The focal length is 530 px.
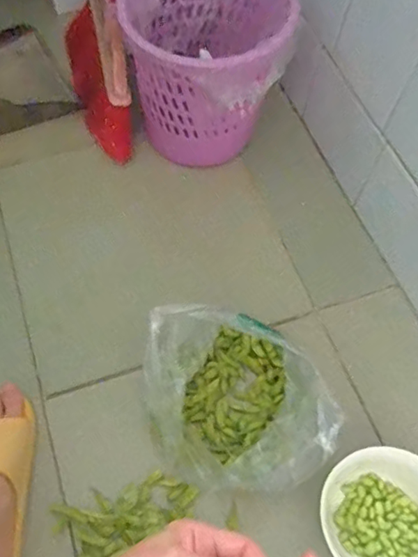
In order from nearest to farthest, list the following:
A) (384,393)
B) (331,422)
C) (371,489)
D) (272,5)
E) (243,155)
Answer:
(331,422) → (371,489) → (384,393) → (272,5) → (243,155)

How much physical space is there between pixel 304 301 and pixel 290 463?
270 millimetres

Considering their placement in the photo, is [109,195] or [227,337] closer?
[227,337]

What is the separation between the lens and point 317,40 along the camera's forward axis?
0.806 m

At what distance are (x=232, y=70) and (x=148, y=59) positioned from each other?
0.383ft

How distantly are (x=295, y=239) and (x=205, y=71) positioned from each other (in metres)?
0.286

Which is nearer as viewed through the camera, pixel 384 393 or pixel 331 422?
pixel 331 422

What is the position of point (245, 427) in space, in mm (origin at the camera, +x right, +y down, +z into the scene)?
(45, 188, 666)

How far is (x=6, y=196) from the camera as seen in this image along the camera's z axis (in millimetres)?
846

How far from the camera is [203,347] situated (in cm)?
68.9

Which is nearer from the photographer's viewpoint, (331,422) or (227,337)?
(331,422)

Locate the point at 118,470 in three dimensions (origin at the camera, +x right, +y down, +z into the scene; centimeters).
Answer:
(-11.4, 24.2, 65.3)

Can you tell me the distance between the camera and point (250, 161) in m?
0.875

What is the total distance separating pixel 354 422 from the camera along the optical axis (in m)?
0.681

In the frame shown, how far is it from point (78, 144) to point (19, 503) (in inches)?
22.33

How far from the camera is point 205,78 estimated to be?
0.665 m

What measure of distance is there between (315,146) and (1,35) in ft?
2.014

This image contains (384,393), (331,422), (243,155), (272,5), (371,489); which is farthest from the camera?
(243,155)

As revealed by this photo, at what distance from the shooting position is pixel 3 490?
569 mm

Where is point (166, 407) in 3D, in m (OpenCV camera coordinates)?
(-0.053, 0.160, 0.646)

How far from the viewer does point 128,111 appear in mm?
859

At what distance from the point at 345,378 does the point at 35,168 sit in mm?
590

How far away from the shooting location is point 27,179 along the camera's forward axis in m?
0.858
